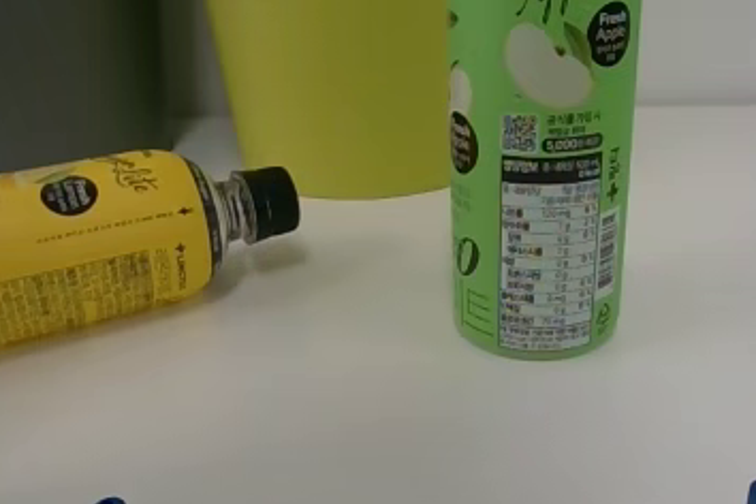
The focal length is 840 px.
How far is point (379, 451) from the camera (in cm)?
26.2
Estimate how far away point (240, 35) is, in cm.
43.3
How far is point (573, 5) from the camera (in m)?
0.25
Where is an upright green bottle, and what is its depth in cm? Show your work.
Pixel: (545, 48)
Endpoints: (449, 25), (637, 25)
Span in pixels = 637 - 449 = 188 px
Real span ≈ 5.9 cm
Depth = focal length × real span / span in pixels = 840 × 5.9 / 188 = 26.4 cm
